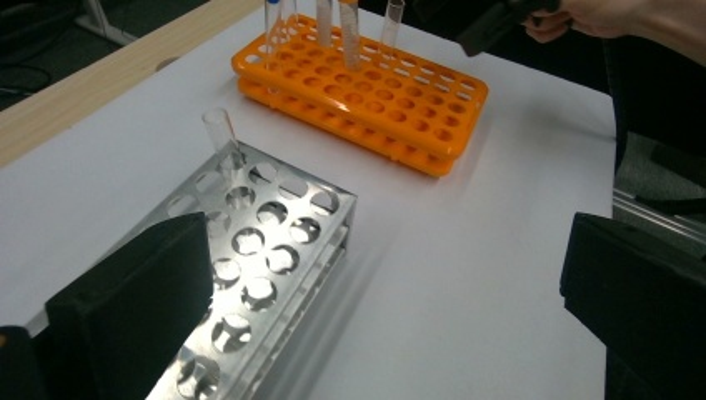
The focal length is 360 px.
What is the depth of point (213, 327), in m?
0.178
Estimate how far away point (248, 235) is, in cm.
21.4
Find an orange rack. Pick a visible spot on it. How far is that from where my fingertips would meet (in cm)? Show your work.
Where the fingertips would meet: at (384, 224), depth ≈ 11.4 cm
Orange rack: at (400, 105), depth ≈ 35.3 cm
Ahead = object depth - fingertip depth = 35.3 - 11.4 = 23.9 cm
Right of the fingertips ≈ 3.6 cm
Down from the fingertips ≈ -10.0 cm
Straight-line distance = sqrt(ahead^2 + right^2 + down^2) = sqrt(23.9^2 + 3.6^2 + (-10.0)^2) = 26.2 cm
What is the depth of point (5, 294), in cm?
24.7
